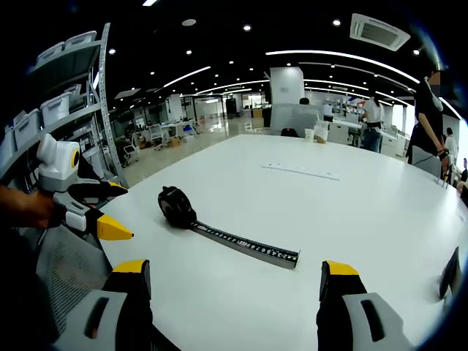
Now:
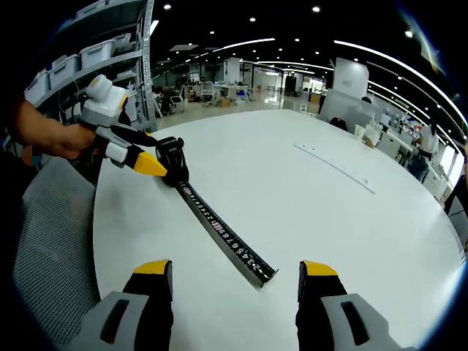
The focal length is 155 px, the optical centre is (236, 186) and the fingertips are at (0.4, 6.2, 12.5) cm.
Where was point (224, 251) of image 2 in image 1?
[257, 257]
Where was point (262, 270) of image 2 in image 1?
[289, 256]
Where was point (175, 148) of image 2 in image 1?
[182, 195]
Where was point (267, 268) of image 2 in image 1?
[292, 253]
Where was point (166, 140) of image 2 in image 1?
[168, 190]
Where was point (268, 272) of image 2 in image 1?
[294, 255]
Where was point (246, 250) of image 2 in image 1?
[272, 249]
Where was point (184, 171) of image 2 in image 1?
[192, 213]
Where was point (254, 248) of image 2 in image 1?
[274, 247]
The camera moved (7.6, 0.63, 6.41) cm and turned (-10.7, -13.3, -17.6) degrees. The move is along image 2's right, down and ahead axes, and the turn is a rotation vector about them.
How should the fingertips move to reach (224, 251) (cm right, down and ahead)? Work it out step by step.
Same point in image 1: (257, 257)
Lens distortion: small
With the camera's turn undone = (257, 257) rotated by (10.7, 13.3, 17.6) degrees = (274, 235)
Shift in x = 274 - 224 = 50 px
Pixels from centre = 274 - 236 = 38 px
Depth = (focal length * move right - pixels from centre * move ahead) / shift = (155 * 7.6 - 38 * 6.41) / 50 = (1178 - 243.58) / 50 = 934.42 / 50 = 18.7 cm
Right of the camera: about -1.5 cm
Down from the camera: about 8.4 cm
From the fingertips = (right, down, depth) - fingertips = (-1.5, 8.4, 18.7) - (0.4, 6.2, 12.5) = (-1.9, 2.2, 6.2) cm
Is that point where the fingertips would close? no
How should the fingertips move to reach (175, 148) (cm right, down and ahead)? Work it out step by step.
Same point in image 1: (182, 195)
Lens distortion: small
With the camera's turn undone = (182, 195) rotated by (10.7, 13.3, 17.6) degrees = (223, 156)
Shift in x = 223 - 175 = 48 px
Pixels from centre = 223 - 236 = -13 px
Depth = (focal length * move right - pixels from centre * move ahead) / shift = (155 * 7.6 - (-13) * 6.41) / 48 = (1178 - (-83.33)) / 48 = 1261.33 / 48 = 26.3 cm
Right of the camera: about -11.0 cm
Down from the camera: about -7.0 cm
From the fingertips = (right, down, depth) - fingertips = (-11.0, -7.0, 26.3) - (0.4, 6.2, 12.5) = (-11.4, -13.2, 13.8) cm
Is that point where the fingertips would close? no
